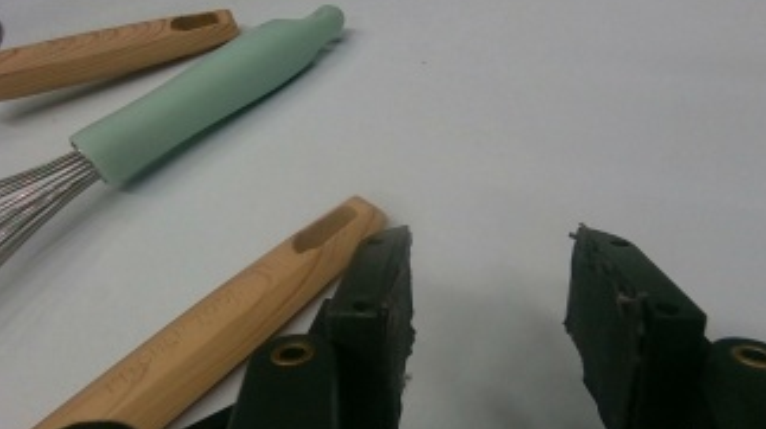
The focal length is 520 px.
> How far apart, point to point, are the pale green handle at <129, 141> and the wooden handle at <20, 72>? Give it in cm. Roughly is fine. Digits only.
9
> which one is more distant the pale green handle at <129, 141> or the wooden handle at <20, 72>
wooden handle
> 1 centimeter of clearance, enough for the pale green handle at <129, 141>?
no
